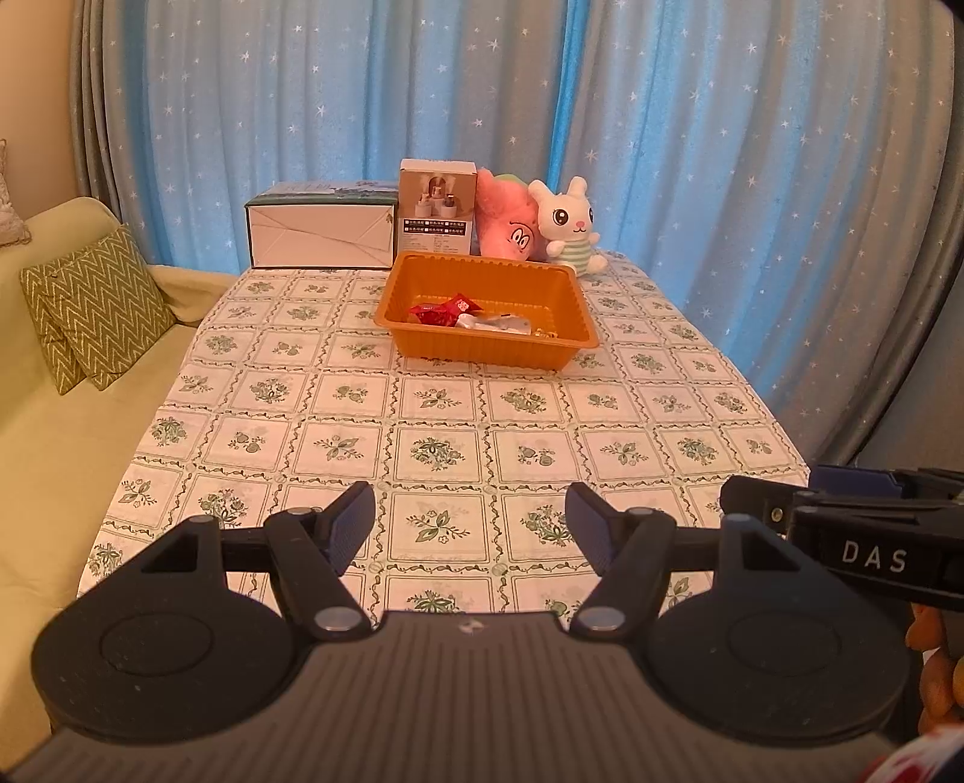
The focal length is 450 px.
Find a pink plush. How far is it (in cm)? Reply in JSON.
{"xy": [507, 213], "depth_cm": 78.0}
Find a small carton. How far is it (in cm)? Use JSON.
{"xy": [437, 191], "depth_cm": 72.9}
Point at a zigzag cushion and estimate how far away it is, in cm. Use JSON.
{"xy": [102, 297], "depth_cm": 91.9}
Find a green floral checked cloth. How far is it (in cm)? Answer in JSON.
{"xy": [293, 400], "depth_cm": 49.3}
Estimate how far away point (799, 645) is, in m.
0.043
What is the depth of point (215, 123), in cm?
97.6
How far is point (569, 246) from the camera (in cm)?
77.8
